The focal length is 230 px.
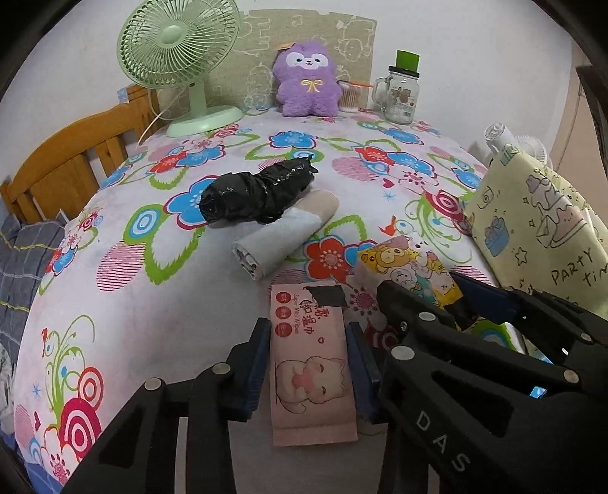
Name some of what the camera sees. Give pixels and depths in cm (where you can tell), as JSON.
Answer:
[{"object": "black wrapped roll", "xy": [255, 194], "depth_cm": 16.4}, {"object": "flowered tablecloth", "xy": [152, 304], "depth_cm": 13.3}, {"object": "green fan", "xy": [179, 49]}, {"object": "purple plush toy", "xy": [306, 84], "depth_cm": 36.5}, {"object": "glass jar", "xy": [403, 95]}]

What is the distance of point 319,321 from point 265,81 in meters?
0.589

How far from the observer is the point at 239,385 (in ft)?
0.233

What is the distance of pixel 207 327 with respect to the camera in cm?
12.7

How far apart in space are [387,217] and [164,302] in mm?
190

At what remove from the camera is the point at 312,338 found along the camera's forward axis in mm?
114

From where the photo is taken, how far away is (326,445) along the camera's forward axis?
88 millimetres

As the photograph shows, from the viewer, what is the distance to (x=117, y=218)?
7.55 inches

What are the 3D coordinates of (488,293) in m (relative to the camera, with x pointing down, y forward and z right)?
(0.016, 0.101, 0.102)

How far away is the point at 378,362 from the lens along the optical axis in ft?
0.265

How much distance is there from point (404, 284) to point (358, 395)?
0.205ft

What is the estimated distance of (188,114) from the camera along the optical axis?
1.309ft

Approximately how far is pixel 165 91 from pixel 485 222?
0.692m

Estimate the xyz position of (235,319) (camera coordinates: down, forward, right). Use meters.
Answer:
(0.032, 0.131, -0.042)

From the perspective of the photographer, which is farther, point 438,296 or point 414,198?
point 414,198

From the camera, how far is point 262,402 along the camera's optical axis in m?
0.102

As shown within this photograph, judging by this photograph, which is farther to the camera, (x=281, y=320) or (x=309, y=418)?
(x=281, y=320)

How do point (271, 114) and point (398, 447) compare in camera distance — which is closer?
point (398, 447)
